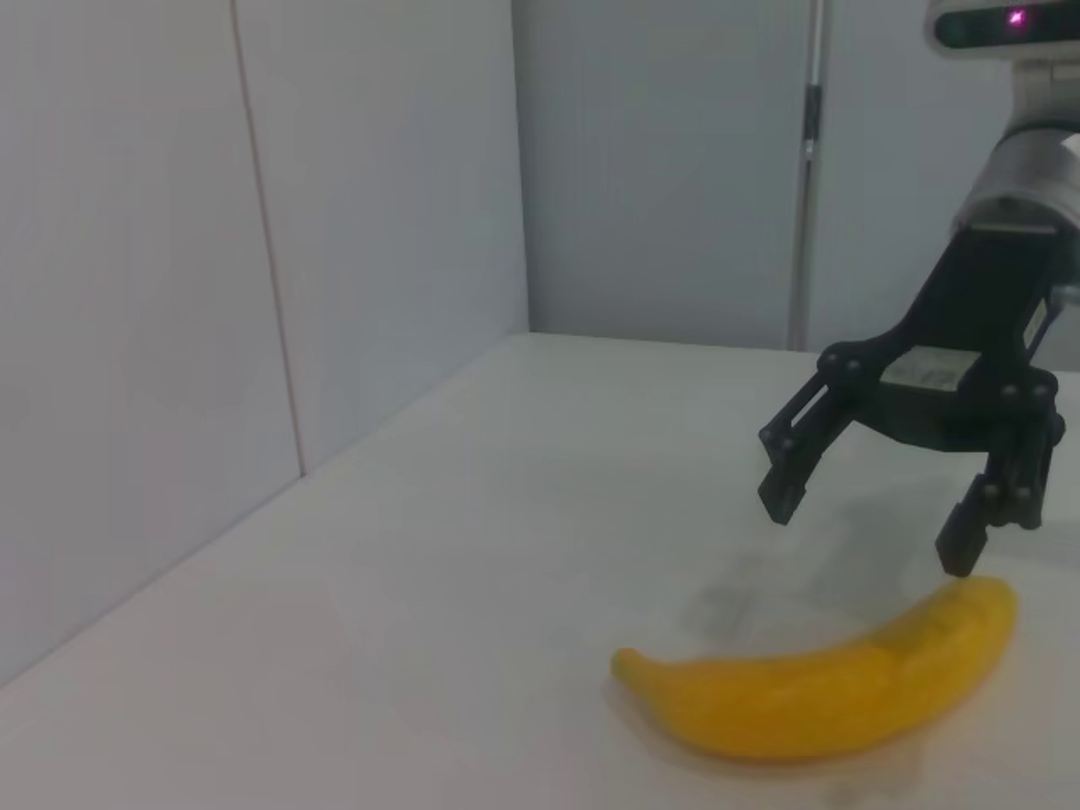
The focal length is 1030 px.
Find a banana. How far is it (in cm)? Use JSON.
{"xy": [826, 689], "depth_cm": 39.4}
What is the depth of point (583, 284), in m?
0.941
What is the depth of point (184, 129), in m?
0.522
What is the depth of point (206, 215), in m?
0.544
